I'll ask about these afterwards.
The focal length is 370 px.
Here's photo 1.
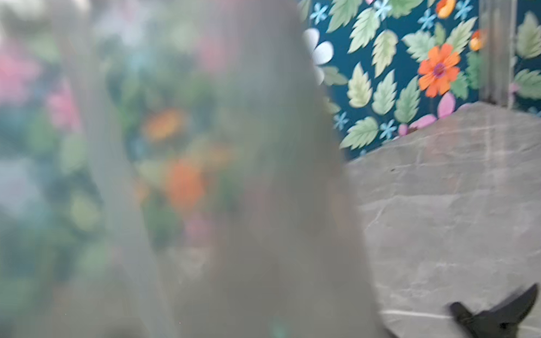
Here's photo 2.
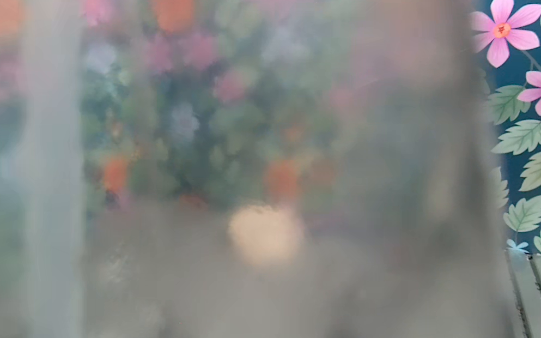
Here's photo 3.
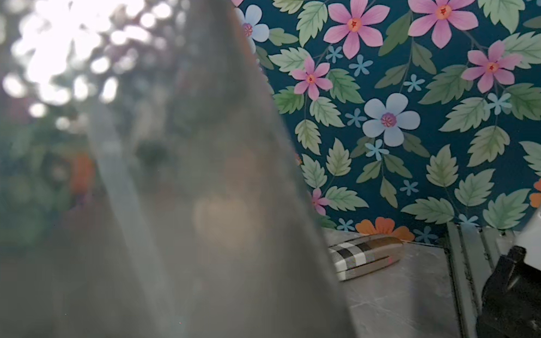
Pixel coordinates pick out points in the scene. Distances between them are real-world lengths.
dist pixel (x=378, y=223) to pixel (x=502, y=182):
19.4 cm.
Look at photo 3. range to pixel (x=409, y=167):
68.9 cm.
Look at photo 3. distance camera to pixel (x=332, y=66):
64.8 cm.
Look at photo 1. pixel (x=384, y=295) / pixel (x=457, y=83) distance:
47.0 cm.
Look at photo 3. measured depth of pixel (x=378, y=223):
74.5 cm.
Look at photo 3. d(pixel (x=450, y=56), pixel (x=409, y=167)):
18.0 cm.
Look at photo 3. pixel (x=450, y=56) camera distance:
60.6 cm.
